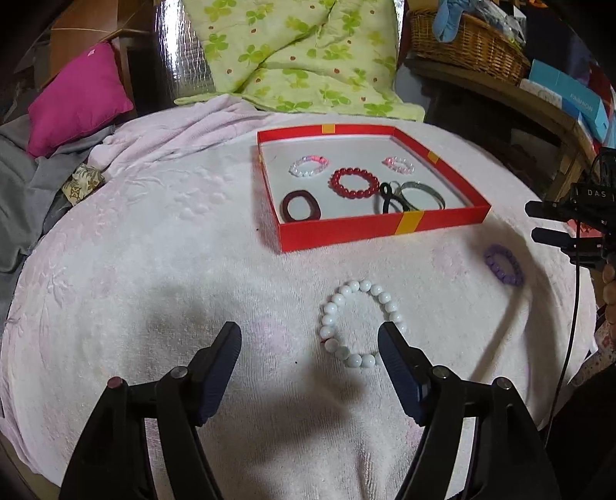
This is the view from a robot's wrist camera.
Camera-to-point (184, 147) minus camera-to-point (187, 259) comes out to twenty-two centimetres.
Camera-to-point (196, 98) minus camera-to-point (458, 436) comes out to forty-eight centimetres.
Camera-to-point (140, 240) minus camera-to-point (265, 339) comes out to six centimetres.
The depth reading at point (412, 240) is twenty-two centimetres.
